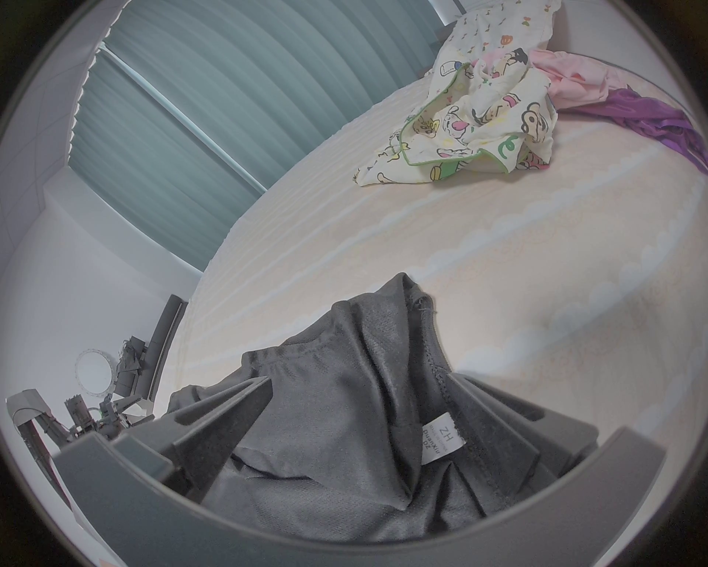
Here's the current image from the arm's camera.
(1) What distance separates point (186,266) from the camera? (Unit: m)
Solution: 1.970 metres
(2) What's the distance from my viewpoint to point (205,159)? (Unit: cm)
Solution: 112.3 centimetres
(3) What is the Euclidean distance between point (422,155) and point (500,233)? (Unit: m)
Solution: 0.098 metres
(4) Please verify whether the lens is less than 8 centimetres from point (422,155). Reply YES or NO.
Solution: NO
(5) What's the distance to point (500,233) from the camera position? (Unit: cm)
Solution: 11.6 centimetres
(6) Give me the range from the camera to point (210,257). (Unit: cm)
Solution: 196.4 centimetres
